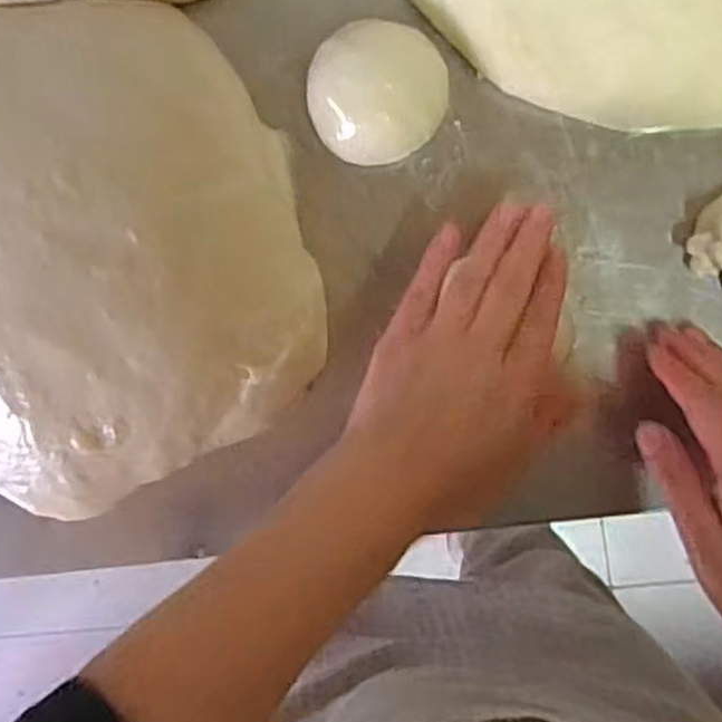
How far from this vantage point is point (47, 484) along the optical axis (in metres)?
0.459

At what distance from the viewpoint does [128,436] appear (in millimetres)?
441

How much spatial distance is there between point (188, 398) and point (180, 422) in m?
0.014

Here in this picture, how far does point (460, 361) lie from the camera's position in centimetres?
40.2

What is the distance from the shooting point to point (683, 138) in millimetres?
464

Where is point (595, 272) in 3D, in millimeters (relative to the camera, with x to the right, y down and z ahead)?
(132, -52, 471)

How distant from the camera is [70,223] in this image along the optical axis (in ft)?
1.345

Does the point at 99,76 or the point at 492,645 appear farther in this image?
the point at 492,645

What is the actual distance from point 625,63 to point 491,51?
7.0 centimetres

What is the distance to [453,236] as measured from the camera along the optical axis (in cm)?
42.6

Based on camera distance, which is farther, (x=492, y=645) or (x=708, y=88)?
(x=492, y=645)

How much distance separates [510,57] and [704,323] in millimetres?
181

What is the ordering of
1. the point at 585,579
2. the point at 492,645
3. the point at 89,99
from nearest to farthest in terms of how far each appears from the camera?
the point at 89,99 → the point at 492,645 → the point at 585,579

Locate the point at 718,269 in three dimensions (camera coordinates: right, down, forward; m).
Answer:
(0.193, -0.052, 0.459)

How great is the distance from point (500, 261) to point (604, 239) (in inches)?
3.51

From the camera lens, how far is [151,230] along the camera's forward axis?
416 mm

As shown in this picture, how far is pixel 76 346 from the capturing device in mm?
418

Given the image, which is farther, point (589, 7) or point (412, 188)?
point (412, 188)

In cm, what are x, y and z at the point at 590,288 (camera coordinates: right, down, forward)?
(12.9, -4.3, 47.3)

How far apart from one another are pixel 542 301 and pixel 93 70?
26.4cm

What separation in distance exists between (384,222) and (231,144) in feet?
0.328

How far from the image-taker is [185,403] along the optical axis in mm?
441

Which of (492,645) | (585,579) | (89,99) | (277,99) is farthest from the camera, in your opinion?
(585,579)
